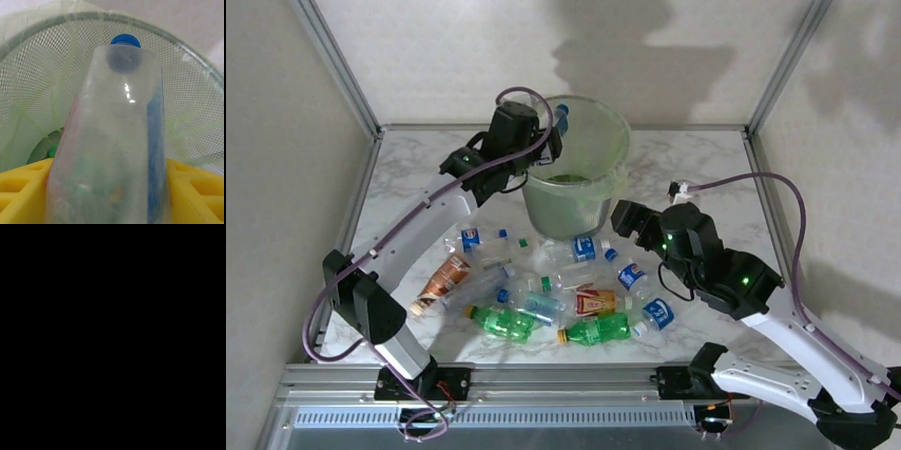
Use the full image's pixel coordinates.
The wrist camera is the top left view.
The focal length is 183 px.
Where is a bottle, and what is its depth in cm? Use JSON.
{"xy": [116, 140], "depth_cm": 7.6}
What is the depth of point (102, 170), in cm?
7.0
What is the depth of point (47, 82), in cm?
20.6
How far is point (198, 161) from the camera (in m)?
0.242
